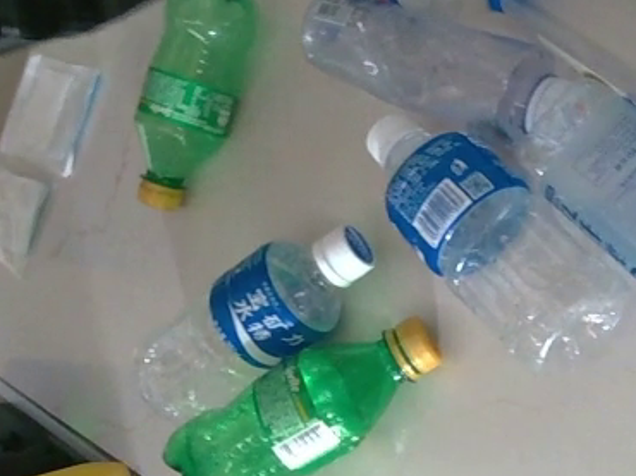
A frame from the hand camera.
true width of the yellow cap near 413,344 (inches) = 1
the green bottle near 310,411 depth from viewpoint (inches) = 13
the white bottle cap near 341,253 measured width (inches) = 1
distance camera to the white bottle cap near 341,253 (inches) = 14
